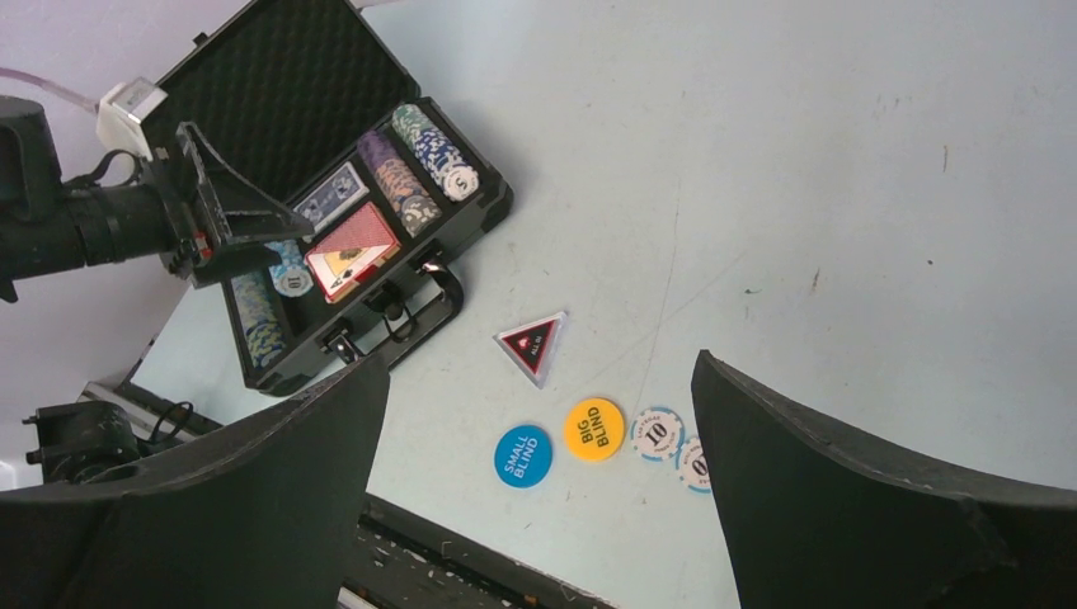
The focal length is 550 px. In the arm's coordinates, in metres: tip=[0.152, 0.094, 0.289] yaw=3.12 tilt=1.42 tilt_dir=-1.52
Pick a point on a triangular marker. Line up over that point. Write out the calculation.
Triangular marker: at (528, 341)
Where the gripper would land: (705, 512)
Gap right in the picture ≈ -0.135 m
Gap up in the picture ≈ 0.154 m
Picture right, in the arm's axes = (cos(yaw), sin(yaw)) = (cos(3.12), sin(3.12)) = (-1.000, 0.022)
Picture up, in the arm's axes = (-sin(yaw), cos(yaw)) = (-0.022, -1.000)
Move = gap right × picture right + gap up × picture up = -0.135 × (-1.000, 0.022) + 0.154 × (-0.022, -1.000) = (0.132, -0.157) m
Goal = tip + move = (0.152, 0.094) + (0.132, -0.157) = (0.284, -0.063) m
Length of the move = √(0.132² + (-0.157)²) = 0.205 m
Already lined up (within 0.02 m)? 0.205 ≥ 0.02, so no
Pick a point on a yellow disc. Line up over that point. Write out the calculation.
Yellow disc: at (596, 419)
Where the gripper would land: (705, 512)
Gap right in the picture ≈ -0.075 m
Gap up in the picture ≈ 0.074 m
Picture right, in the arm's axes = (cos(yaw), sin(yaw)) = (cos(3.12), sin(3.12)) = (-1.000, 0.022)
Picture up, in the arm's axes = (-sin(yaw), cos(yaw)) = (-0.022, -1.000)
Move = gap right × picture right + gap up × picture up = -0.075 × (-1.000, 0.022) + 0.074 × (-0.022, -1.000) = (0.073, -0.076) m
Goal = tip + move = (0.152, 0.094) + (0.073, -0.076) = (0.225, 0.018) m
Length of the move = √(0.073² + (-0.076)²) = 0.105 m
Already lined up (within 0.02 m)? 0.105 ≥ 0.02, so no
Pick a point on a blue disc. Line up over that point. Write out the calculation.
Blue disc: at (525, 449)
Where the gripper would land: (705, 512)
Gap right in the picture ≈ -0.136 m
Gap up in the picture ≈ 0.056 m
Picture right, in the arm's axes = (cos(yaw), sin(yaw)) = (cos(3.12), sin(3.12)) = (-1.000, 0.022)
Picture up, in the arm's axes = (-sin(yaw), cos(yaw)) = (-0.022, -1.000)
Move = gap right × picture right + gap up × picture up = -0.136 × (-1.000, 0.022) + 0.056 × (-0.022, -1.000) = (0.135, -0.059) m
Goal = tip + move = (0.152, 0.094) + (0.135, -0.059) = (0.287, 0.035) m
Length of the move = √(0.135² + (-0.059)²) = 0.147 m
Already lined up (within 0.02 m)? 0.147 ≥ 0.02, so no
